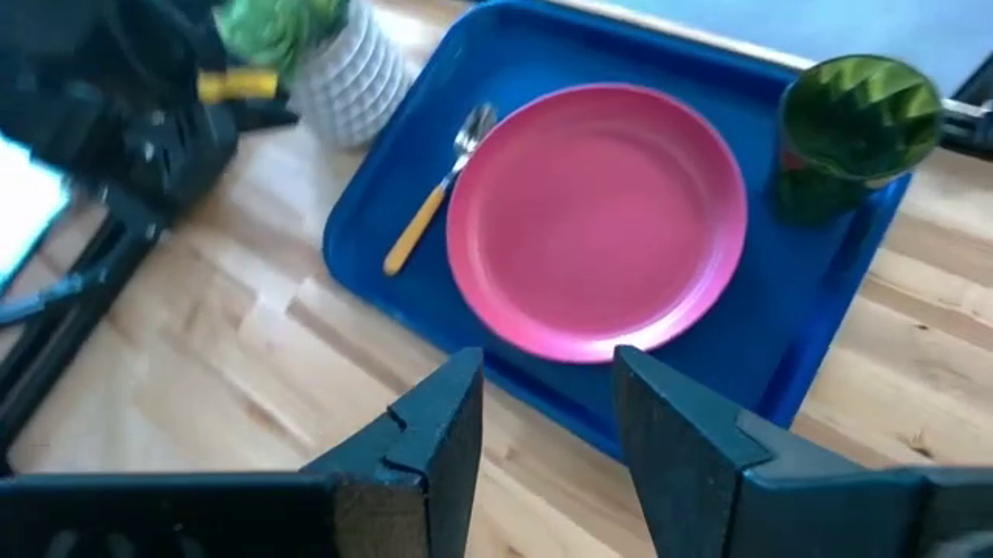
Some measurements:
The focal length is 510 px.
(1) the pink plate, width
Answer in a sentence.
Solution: Width-wise, the pink plate comes in at 250 mm.
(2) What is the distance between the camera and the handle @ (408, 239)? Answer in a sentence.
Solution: Seen from the camera, the handle @ (408, 239) lies at a depth of 502 mm.
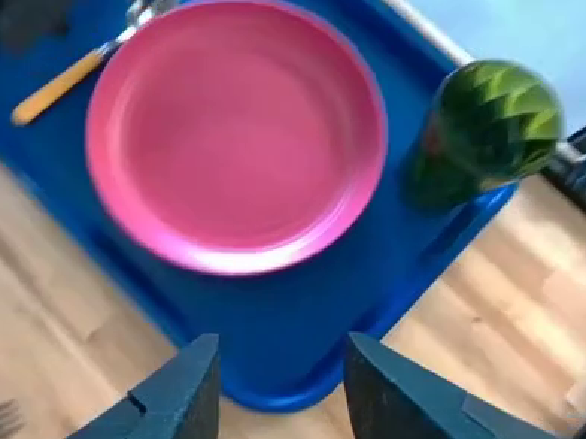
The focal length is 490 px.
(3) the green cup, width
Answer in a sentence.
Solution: Width-wise, the green cup comes in at 81 mm.
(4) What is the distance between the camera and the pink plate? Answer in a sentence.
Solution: Seen from the camera, the pink plate lies at a depth of 442 mm.
